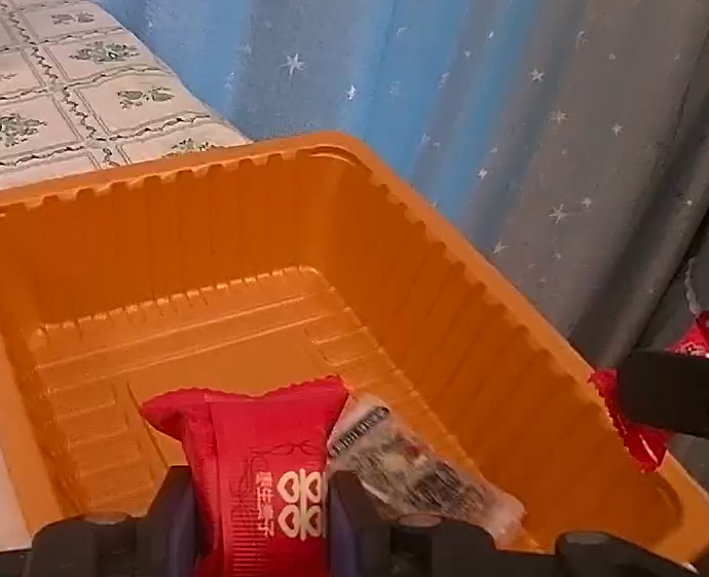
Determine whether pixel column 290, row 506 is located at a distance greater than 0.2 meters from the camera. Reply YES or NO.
NO
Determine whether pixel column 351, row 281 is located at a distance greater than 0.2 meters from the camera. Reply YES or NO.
YES
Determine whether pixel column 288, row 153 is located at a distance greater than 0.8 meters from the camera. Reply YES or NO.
NO
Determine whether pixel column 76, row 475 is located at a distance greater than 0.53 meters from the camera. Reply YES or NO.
NO
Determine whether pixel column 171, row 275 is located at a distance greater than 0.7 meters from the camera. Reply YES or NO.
NO
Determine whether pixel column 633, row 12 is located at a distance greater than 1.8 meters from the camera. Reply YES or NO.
NO
